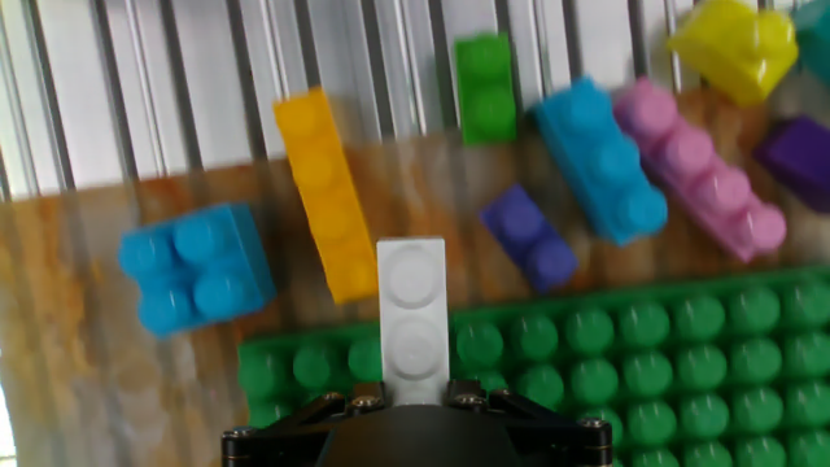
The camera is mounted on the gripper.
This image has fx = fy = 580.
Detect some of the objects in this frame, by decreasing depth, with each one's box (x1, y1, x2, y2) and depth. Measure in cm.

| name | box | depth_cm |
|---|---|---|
| green building baseplate | [239, 266, 830, 467] | 34.6 |
| dark purple toy brick | [755, 117, 830, 213] | 33.9 |
| teal toy brick | [237, 323, 381, 428] | 33.6 |
| pink toy brick | [613, 78, 786, 262] | 32.9 |
| blue toy brick | [481, 186, 577, 293] | 32.9 |
| yellow toy brick | [274, 88, 377, 304] | 32.7 |
| blue toy brick | [119, 204, 276, 337] | 32.6 |
| teal toy brick | [455, 34, 516, 145] | 32.2 |
| yellow toy brick | [668, 0, 798, 106] | 31.5 |
| blue toy brick | [534, 78, 668, 246] | 30.7 |

